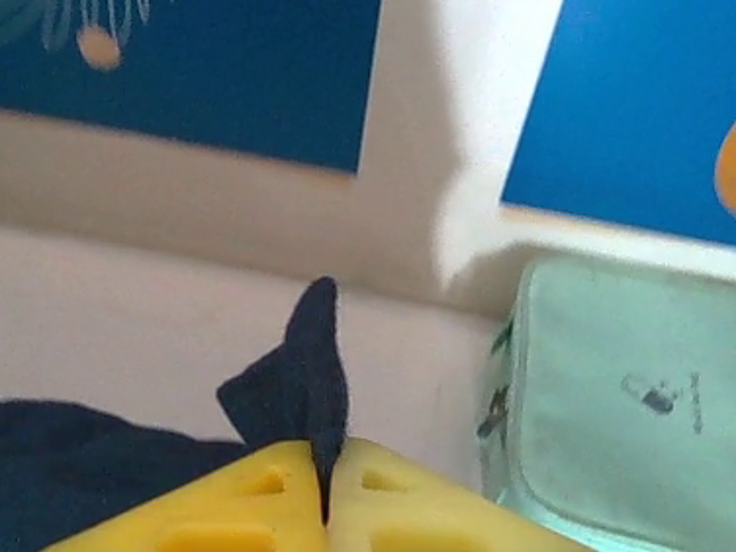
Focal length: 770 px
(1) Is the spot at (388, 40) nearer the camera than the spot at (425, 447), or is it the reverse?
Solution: The spot at (388, 40) is closest.
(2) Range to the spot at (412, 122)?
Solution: I'd estimate 61.5 centimetres.
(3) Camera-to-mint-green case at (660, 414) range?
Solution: Close to 59.7 centimetres.
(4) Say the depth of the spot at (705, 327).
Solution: Maybe 65.4 centimetres.
